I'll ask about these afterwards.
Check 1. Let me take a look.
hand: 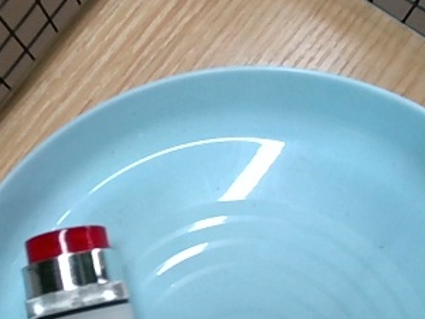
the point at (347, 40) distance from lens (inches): 7.3
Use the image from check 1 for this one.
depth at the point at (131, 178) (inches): 6.6
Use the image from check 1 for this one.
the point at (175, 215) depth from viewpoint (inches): 6.5
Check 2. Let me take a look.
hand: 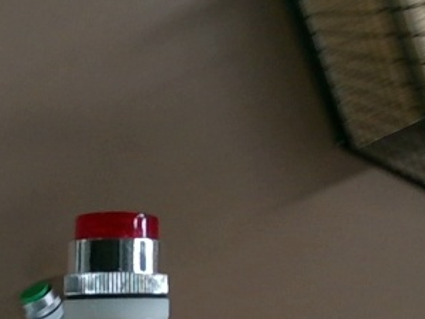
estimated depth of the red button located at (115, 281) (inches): 5.7
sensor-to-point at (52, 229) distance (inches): 16.5
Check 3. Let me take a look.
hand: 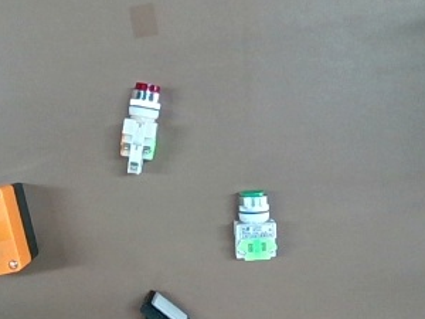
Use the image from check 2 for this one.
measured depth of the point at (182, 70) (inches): 16.1
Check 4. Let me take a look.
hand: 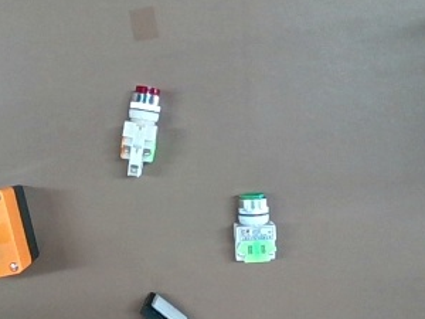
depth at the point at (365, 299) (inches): 21.8
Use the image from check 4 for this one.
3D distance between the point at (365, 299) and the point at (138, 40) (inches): 13.3
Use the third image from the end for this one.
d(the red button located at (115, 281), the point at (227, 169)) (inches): 11.3
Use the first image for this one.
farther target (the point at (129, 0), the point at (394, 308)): point at (129, 0)
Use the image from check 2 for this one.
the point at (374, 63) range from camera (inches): 13.1
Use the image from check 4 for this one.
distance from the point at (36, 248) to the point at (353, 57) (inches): 14.1
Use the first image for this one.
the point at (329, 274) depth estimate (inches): 6.4
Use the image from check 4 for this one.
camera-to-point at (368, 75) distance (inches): 21.4
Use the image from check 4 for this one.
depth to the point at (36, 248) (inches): 20.8
